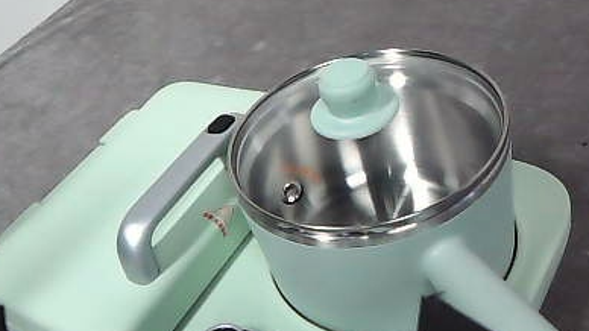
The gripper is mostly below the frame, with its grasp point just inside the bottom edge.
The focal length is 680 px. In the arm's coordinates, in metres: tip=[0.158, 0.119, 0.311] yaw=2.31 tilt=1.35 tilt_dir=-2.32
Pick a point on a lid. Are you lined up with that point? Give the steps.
Lid: pixel (375, 145)
Going straight down, the gripper lands: below the image
Offset right in the image ≈ 0.046 m
Offset up in the image ≈ 0.220 m
Image right, in the arm's axes = (cos(yaw), sin(yaw)) = (cos(2.31), sin(2.31)) = (-0.674, 0.739)
Image up, in the arm's axes = (-sin(yaw), cos(yaw)) = (-0.739, -0.674)
Move = offset right × image right + offset up × image up = 0.046 × (-0.674, 0.739) + 0.220 × (-0.739, -0.674) = (-0.194, -0.114) m
Goal = tip + move = (0.158, 0.119) + (-0.194, -0.114) = (-0.036, 0.005) m
Length of the move = √((-0.194)² + (-0.114)²) = 0.225 m
Lined up (within 0.02 m)? 0.225 ≥ 0.02, so no
